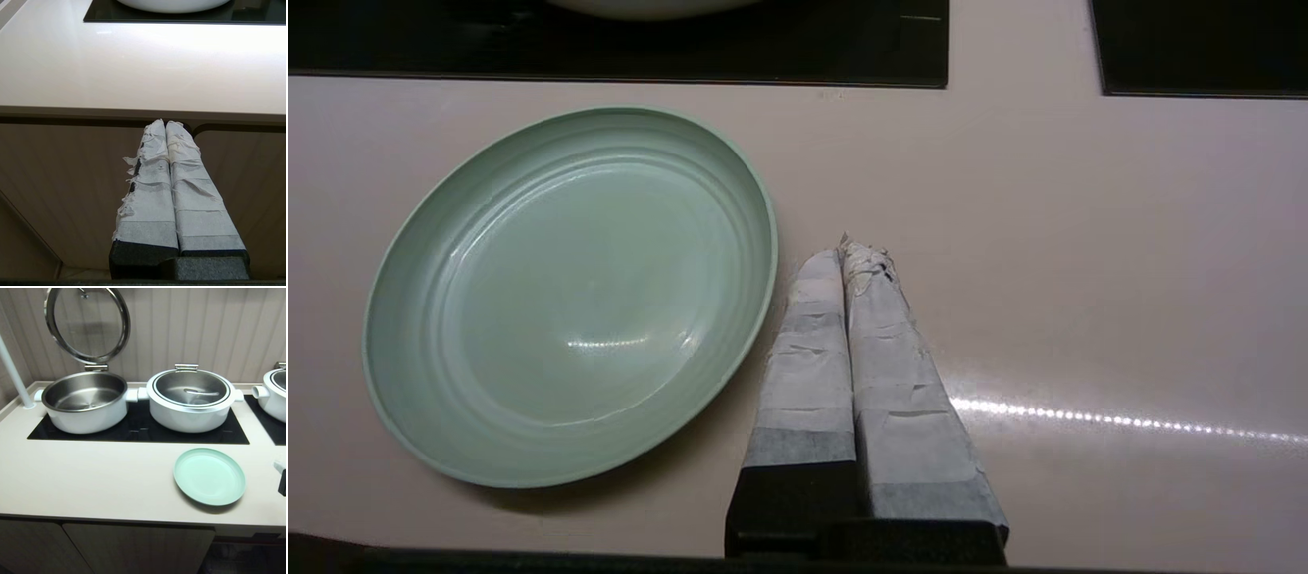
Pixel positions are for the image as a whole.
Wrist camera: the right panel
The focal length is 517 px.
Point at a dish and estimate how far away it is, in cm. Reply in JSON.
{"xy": [567, 296], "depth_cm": 25.9}
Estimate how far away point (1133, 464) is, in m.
0.203
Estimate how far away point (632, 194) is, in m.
0.281
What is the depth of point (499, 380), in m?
0.244
